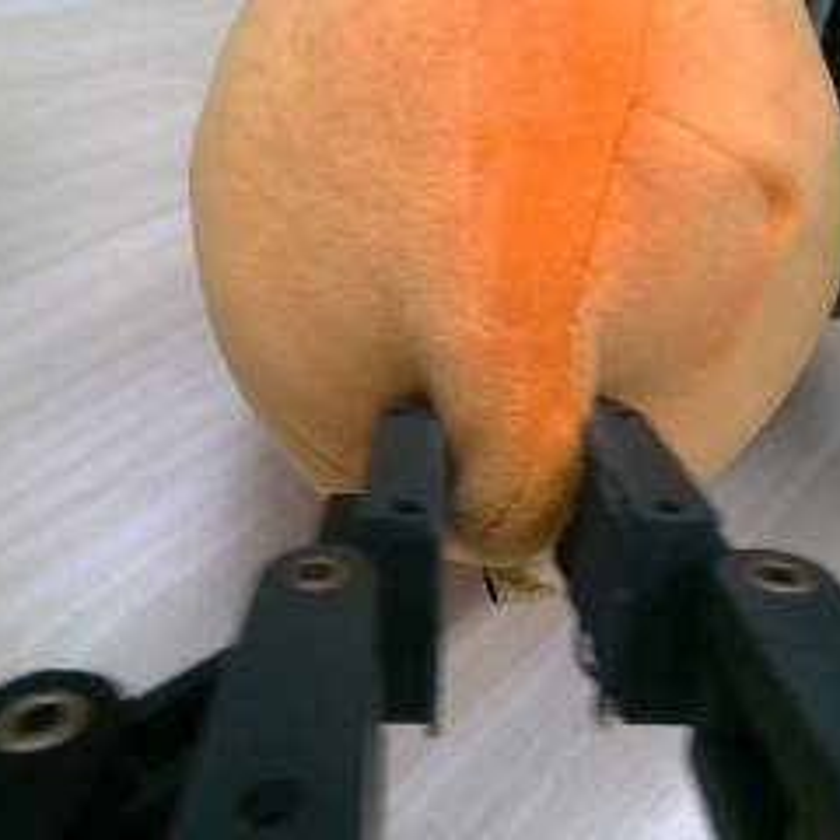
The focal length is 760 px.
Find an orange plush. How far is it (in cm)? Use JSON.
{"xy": [519, 183], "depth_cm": 8.0}
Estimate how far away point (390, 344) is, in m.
0.087
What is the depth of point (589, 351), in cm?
8.4
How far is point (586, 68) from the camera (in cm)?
7.9
